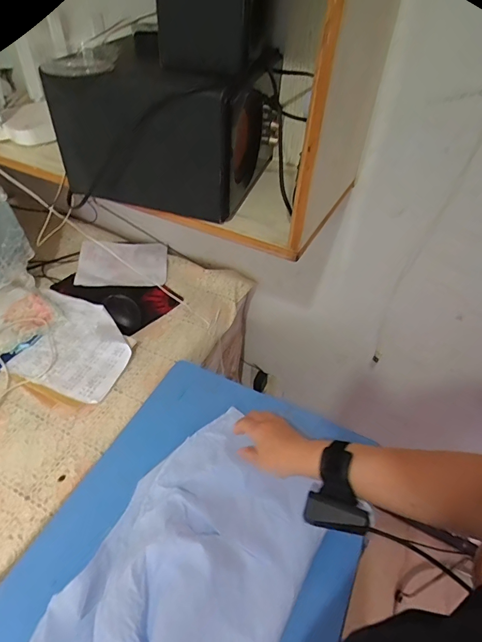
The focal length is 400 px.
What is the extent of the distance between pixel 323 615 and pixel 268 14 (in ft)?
2.745

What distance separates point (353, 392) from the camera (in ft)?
3.636

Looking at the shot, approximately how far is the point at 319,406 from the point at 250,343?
285 mm

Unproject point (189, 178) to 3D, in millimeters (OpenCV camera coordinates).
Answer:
(-69, -192, 541)

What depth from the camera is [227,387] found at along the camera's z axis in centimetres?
72.0

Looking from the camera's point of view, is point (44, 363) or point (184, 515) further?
point (44, 363)

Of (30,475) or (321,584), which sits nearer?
(321,584)

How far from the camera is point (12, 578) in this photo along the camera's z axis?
0.534 meters

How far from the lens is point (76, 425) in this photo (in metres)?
0.684

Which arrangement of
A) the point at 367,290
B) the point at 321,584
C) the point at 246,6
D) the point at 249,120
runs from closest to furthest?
1. the point at 246,6
2. the point at 321,584
3. the point at 249,120
4. the point at 367,290

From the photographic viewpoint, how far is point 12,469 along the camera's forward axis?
2.039 feet

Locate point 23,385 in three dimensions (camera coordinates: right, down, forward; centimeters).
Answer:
(-39.4, 11.8, 72.6)

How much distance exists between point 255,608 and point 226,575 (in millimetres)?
46

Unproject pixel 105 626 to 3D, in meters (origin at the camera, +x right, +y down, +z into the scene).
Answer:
(-0.148, 0.334, 0.438)

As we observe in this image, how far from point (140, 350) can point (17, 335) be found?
9.48 inches

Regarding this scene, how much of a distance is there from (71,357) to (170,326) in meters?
0.204

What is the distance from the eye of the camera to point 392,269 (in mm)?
795

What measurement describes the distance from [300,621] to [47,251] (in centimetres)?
96.6

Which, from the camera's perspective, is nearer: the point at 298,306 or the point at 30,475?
the point at 30,475

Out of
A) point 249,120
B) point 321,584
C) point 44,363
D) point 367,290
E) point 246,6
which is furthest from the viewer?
point 367,290

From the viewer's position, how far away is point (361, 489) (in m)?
0.449

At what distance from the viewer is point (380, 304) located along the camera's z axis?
2.857ft

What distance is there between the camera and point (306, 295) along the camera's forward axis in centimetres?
95.6
